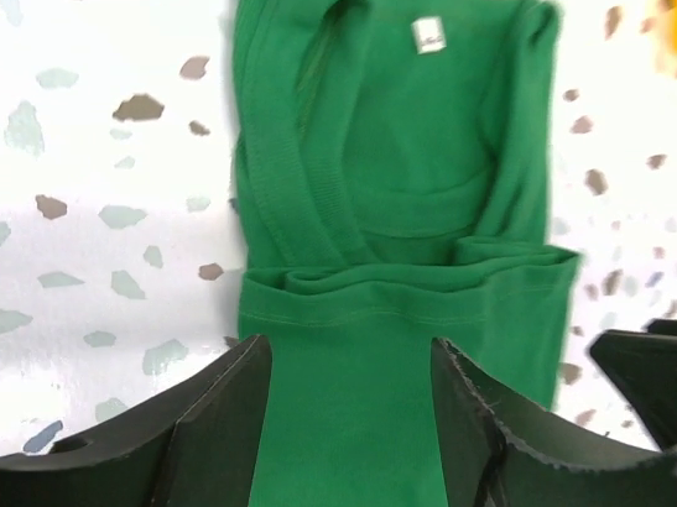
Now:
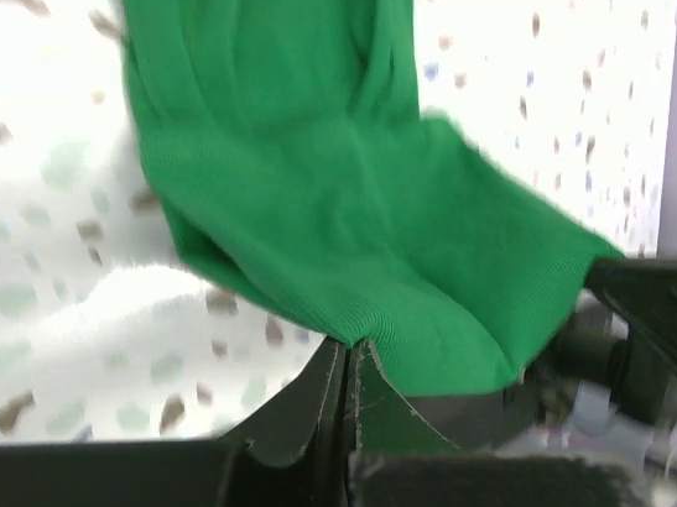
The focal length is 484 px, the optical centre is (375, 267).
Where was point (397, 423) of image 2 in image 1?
on the gripper
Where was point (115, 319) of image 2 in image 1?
out of view
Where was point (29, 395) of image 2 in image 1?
out of view
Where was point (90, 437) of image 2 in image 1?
out of view
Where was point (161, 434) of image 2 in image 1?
out of view
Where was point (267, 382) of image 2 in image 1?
out of view
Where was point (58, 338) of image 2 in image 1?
out of view
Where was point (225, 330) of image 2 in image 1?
out of view
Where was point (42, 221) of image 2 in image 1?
out of view
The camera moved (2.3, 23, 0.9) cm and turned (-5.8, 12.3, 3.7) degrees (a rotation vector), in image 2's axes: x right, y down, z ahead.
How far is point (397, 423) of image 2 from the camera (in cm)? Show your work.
Same point in image 1: it moves with the camera, so can't triangulate
Estimated depth ≈ 8.2 cm
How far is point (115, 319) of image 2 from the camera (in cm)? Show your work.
Same point in image 1: out of view, so can't triangulate
Estimated depth ≈ 24.6 cm
